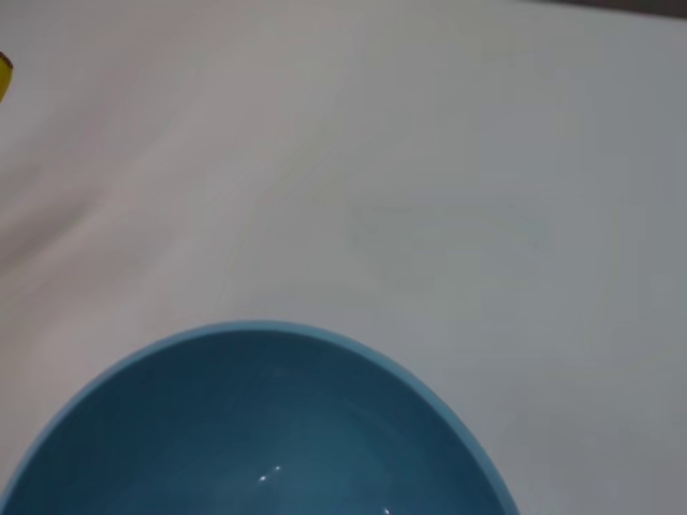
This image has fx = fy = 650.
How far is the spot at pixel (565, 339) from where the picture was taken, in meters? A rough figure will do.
It's roughly 0.30 meters from the lens.
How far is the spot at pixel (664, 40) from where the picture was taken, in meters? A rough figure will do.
It's roughly 0.42 meters from the lens.
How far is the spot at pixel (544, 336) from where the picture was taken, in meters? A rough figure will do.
It's roughly 0.30 meters from the lens.
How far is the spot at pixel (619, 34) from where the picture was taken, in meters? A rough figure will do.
It's roughly 0.43 meters from the lens.
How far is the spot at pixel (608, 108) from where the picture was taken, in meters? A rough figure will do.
It's roughly 0.39 meters from the lens.
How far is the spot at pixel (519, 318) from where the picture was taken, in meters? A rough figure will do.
It's roughly 0.31 meters from the lens.
